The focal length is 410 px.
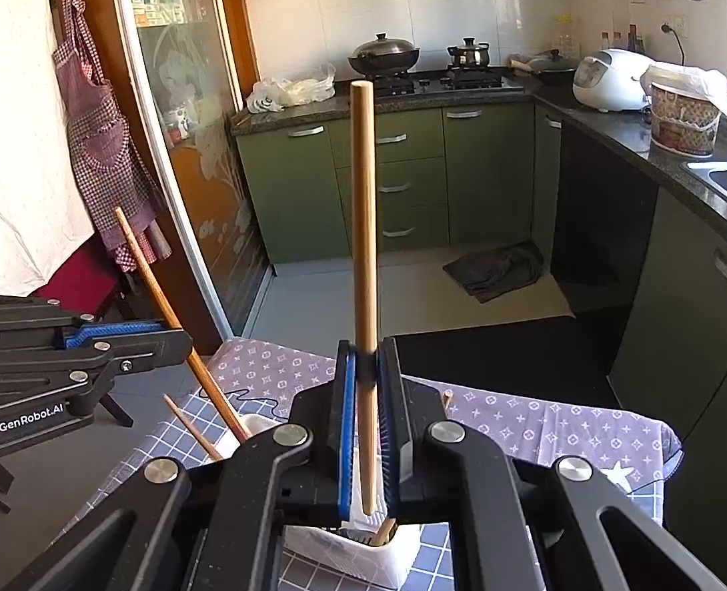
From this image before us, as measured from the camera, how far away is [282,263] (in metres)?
2.008

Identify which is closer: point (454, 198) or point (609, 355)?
point (609, 355)

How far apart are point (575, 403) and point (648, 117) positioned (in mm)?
968

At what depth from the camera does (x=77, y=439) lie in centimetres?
127.7

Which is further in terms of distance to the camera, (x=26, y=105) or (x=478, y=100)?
(x=478, y=100)

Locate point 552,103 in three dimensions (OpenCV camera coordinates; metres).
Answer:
(0.689, -0.675, 1.253)

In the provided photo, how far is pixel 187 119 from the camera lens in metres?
1.243

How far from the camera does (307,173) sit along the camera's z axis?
1.686m

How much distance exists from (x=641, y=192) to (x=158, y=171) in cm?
134.0

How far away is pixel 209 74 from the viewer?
1.398 meters

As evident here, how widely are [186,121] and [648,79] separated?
144.7 centimetres

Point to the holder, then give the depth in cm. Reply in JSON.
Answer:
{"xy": [363, 549], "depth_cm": 20.8}

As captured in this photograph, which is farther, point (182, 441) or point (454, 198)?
point (454, 198)

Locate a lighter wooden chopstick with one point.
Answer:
[365, 210]

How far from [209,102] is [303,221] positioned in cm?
68.5

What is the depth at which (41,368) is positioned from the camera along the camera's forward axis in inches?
4.56

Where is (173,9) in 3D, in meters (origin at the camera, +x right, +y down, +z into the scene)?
(-0.677, -0.988, 1.072)

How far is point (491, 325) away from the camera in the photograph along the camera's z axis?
1.558 meters

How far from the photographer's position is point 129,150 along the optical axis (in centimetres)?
105.5
